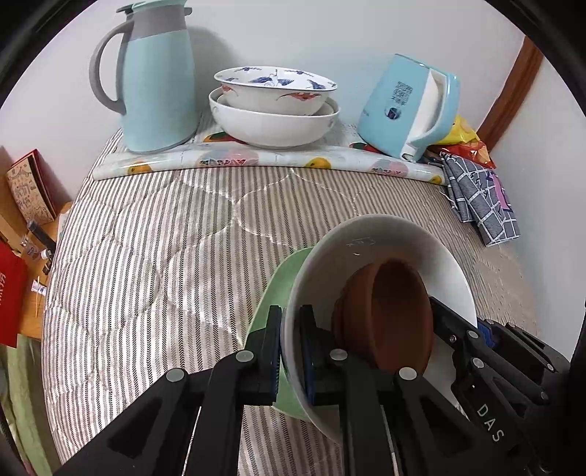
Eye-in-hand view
Q: How far is the surface at (212, 332) away from the surface at (332, 261) (mm)? Reply in plain English.
A: Somewhere around 126 millimeters.
Q: How far is the surface at (204, 136) away from the surface at (251, 195) (mm)? Reply in plain English.
A: Somewhere around 157 millimeters.
Q: How far is the surface at (234, 71) away from the surface at (253, 352) (mm)? Reply in plain English.
A: Somewhere around 393 millimeters.
